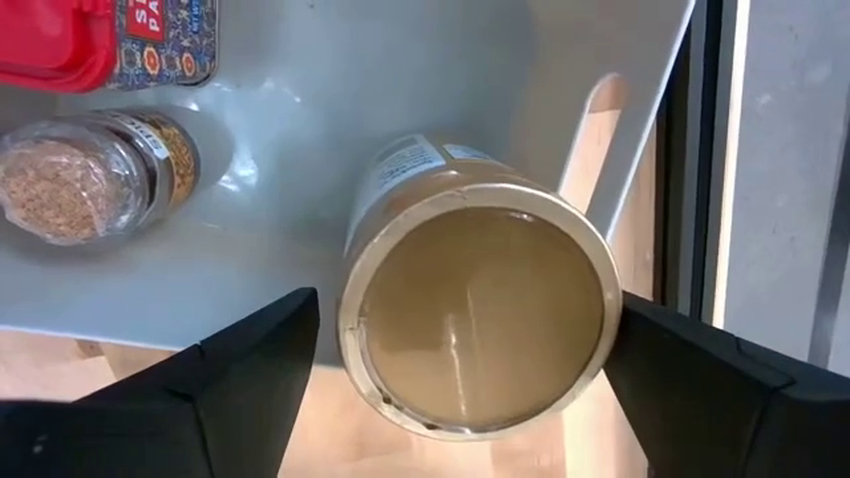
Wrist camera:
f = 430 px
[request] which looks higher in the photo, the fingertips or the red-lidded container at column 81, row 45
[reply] The red-lidded container at column 81, row 45
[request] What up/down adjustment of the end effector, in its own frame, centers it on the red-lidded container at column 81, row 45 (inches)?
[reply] Up by 2.4in
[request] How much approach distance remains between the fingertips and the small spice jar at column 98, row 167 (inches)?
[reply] 0.8in
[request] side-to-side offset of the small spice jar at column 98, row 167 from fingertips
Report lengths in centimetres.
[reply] Left by 10.0cm
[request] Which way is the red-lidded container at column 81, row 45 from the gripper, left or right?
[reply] Left
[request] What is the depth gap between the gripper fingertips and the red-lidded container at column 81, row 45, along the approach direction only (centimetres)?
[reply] 0.5cm
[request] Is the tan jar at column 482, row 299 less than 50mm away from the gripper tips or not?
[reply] Yes
